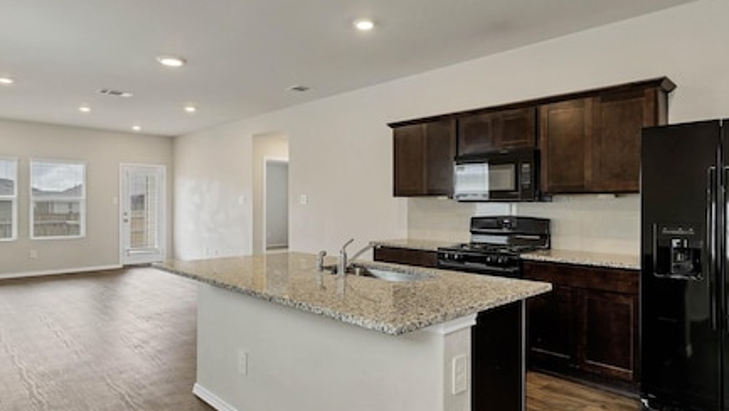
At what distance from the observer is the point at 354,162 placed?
5.69 m

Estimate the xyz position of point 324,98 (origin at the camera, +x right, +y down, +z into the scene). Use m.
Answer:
(-0.51, -1.32, 6.06)

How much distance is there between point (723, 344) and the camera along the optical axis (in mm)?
2704

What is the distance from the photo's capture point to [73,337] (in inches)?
175

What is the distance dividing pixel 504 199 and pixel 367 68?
187cm

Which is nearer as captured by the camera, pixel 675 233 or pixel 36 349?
pixel 675 233

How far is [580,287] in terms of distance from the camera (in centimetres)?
337

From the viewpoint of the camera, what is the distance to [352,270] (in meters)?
2.99

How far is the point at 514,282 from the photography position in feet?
7.85

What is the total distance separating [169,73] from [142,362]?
9.12 feet

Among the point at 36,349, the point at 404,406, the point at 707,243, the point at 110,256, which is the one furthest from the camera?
the point at 110,256

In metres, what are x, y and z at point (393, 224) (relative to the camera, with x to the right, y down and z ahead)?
(0.30, 0.20, 5.23)

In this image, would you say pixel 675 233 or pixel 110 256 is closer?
pixel 675 233

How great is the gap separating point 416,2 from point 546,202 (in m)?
1.93

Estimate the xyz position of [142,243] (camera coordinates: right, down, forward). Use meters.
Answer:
(-4.29, 0.73, 9.36)

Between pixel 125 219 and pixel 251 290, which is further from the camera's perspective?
pixel 125 219

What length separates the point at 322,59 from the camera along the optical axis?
4474mm

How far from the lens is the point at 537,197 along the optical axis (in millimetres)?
3822

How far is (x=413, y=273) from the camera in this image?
109 inches

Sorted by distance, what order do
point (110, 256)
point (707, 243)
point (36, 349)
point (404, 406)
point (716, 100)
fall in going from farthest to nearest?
1. point (110, 256)
2. point (36, 349)
3. point (716, 100)
4. point (707, 243)
5. point (404, 406)

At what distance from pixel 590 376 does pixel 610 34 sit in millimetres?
2469

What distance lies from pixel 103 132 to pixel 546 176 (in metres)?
7.84

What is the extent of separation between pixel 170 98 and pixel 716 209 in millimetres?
5592
